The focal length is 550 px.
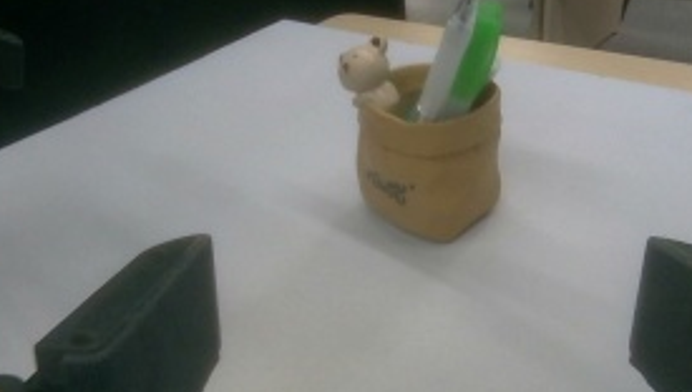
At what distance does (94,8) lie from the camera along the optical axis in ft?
2.911

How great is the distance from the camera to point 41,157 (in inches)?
18.87

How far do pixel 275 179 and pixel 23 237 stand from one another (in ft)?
0.575

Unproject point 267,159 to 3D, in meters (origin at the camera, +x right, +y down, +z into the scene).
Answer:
(-0.058, -0.027, 0.416)

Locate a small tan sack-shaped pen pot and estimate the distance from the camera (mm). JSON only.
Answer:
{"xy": [429, 162], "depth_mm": 277}

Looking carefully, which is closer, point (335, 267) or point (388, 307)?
point (388, 307)

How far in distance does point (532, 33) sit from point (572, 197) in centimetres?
160.8

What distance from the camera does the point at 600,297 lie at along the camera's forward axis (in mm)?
256

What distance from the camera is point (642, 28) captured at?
2.142 meters

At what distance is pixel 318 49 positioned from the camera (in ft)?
1.922

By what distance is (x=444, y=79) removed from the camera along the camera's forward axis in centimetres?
25.2

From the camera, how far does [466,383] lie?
23.1 cm

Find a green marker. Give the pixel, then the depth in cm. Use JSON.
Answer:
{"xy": [481, 49], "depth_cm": 24.3}

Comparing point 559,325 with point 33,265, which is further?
point 33,265

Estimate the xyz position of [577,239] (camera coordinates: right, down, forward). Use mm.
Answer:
(127, 24, 291)

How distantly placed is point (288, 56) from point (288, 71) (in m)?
0.040

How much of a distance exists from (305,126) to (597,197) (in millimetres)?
231

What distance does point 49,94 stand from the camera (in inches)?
34.16

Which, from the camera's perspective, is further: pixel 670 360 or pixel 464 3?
pixel 464 3
